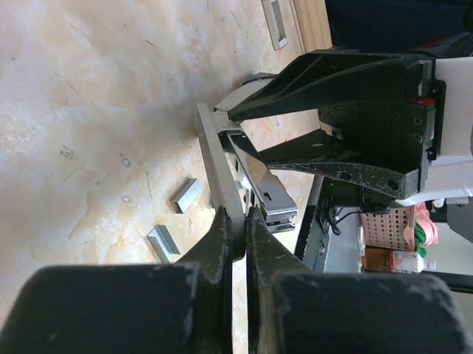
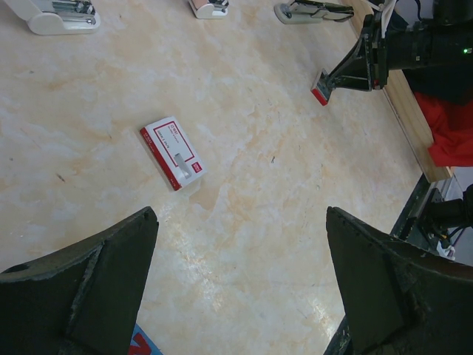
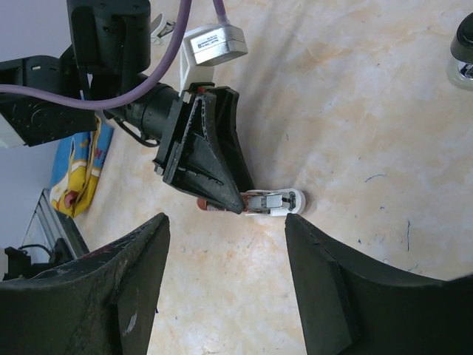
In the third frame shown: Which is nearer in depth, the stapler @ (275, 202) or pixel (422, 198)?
Pixel (422, 198).
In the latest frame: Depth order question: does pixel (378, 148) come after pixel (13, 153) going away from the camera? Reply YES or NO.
NO.
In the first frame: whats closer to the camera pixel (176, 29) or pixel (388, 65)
Pixel (388, 65).
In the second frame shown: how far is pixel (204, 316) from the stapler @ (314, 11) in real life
56.1 centimeters.
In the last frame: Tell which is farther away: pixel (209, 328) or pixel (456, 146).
Pixel (209, 328).
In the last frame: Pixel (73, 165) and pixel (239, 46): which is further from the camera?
Pixel (73, 165).
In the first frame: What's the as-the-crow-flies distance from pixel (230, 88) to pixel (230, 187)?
19.1 centimeters.
